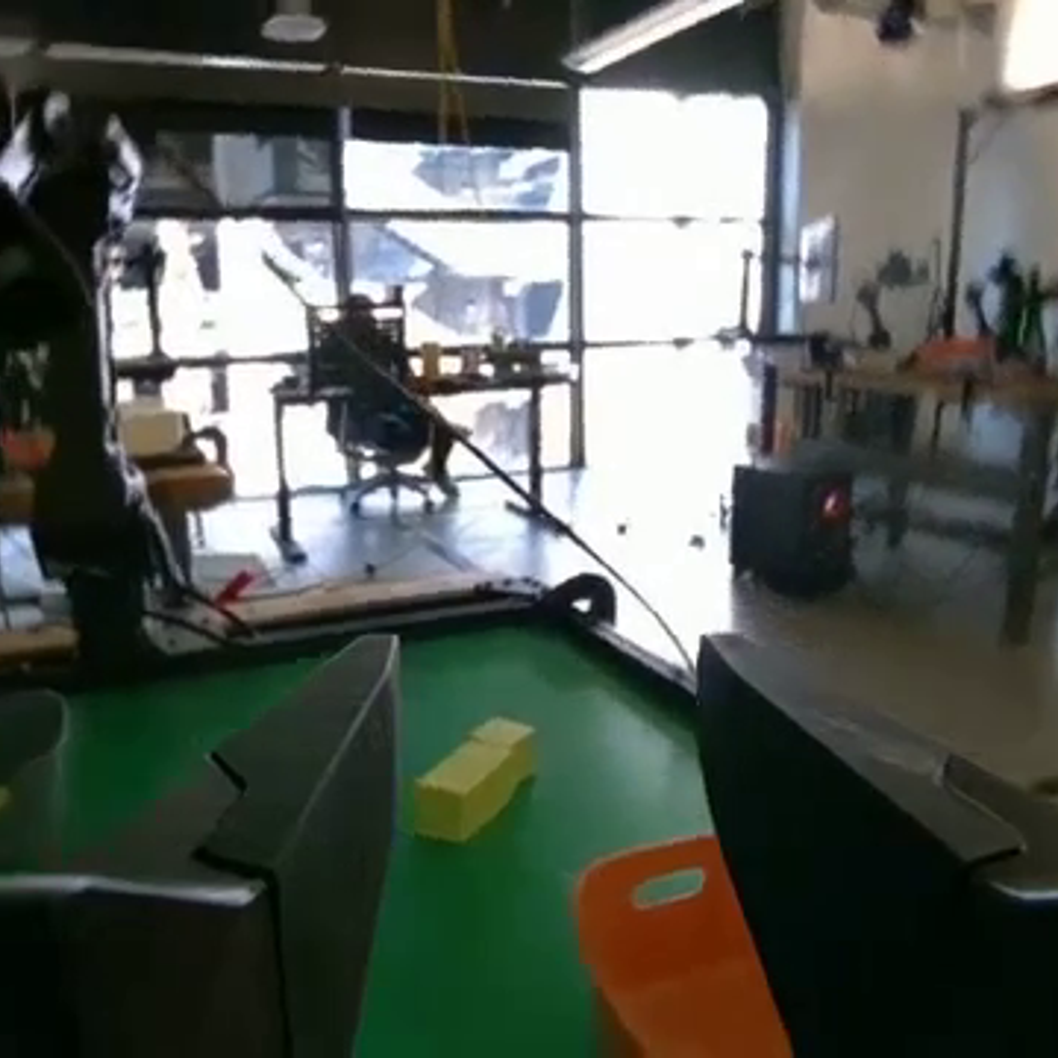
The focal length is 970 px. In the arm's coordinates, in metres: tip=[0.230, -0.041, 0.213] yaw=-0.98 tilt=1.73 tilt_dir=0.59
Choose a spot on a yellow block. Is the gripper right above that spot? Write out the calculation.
Yellow block: pixel (462, 792)
Spot straight below the gripper: below the image
Error right in the image: about -0.026 m
Error up in the image: about 0.360 m
Image right, in the arm's axes = (cos(yaw), sin(yaw)) = (cos(-0.98), sin(-0.98)) = (0.557, -0.830)
Image up, in the arm's axes = (-sin(yaw), cos(yaw)) = (0.830, 0.557)
Move = error right * image right + error up * image up = -0.026 * (0.557, -0.830) + 0.360 * (0.830, 0.557) = (0.284, 0.222) m
New position = tip + move = (0.230, -0.041) + (0.284, 0.222) = (0.514, 0.181) m
Distance to move = sqrt(0.284^2 + 0.222^2) = 0.360 m
Lined up (within 0.02 m)? 0.360 >= 0.02, so no
